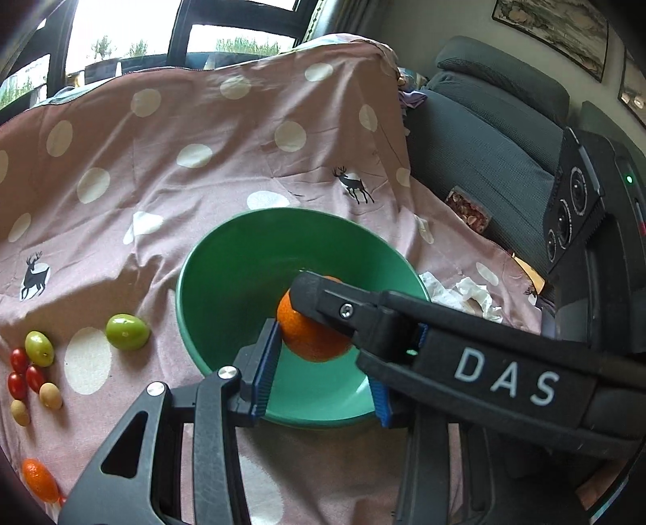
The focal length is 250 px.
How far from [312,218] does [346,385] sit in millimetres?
164

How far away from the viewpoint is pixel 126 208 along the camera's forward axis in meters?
0.273

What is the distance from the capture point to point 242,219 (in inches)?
8.38

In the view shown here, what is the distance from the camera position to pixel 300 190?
1.389 feet

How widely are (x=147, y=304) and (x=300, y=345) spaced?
0.167 metres

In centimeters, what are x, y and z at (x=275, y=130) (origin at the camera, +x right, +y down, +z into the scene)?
(-9.7, -27.1, 44.2)

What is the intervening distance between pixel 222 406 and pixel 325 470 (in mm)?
145

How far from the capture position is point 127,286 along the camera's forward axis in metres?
0.186

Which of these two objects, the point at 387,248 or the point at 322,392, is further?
the point at 387,248

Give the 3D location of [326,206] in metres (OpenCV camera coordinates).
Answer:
(0.005, -0.098, 0.414)

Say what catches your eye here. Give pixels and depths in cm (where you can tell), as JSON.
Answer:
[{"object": "green bowl", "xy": [225, 290]}, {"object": "dark sofa", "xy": [484, 133], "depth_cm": 54.2}, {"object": "pink polka-dot cloth", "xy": [225, 133], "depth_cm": 40.6}]

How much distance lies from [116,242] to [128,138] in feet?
0.738

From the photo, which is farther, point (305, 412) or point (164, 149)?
point (164, 149)

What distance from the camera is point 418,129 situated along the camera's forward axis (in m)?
0.607

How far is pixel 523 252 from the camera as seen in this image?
465 millimetres

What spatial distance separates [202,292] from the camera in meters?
0.172

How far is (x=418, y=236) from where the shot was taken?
1.380ft

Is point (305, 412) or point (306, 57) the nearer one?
point (305, 412)
